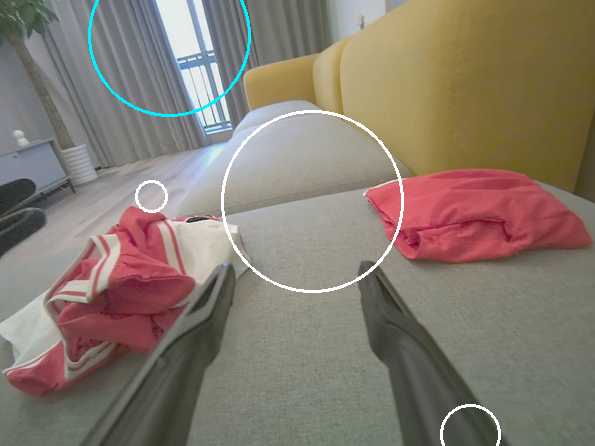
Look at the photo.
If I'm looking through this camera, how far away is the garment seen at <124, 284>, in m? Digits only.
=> 0.22
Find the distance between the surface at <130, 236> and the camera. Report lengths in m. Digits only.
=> 0.26
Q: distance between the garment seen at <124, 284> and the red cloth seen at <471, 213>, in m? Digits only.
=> 0.30
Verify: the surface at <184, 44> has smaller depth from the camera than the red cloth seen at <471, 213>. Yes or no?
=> no
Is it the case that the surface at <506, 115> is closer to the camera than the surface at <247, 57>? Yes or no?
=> yes
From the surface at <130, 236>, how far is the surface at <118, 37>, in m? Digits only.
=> 4.01
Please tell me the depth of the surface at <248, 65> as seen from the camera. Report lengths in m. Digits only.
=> 3.43
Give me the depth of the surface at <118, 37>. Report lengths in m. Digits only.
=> 3.28
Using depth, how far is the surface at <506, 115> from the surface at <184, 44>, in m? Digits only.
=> 3.77
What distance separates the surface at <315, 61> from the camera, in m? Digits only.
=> 2.58
